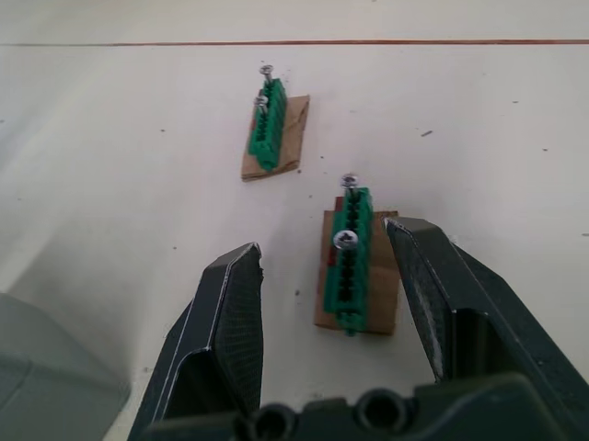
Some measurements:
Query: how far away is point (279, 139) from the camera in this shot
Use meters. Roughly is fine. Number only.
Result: 0.16
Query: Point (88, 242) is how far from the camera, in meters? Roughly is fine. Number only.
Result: 0.17
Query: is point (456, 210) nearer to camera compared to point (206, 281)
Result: No
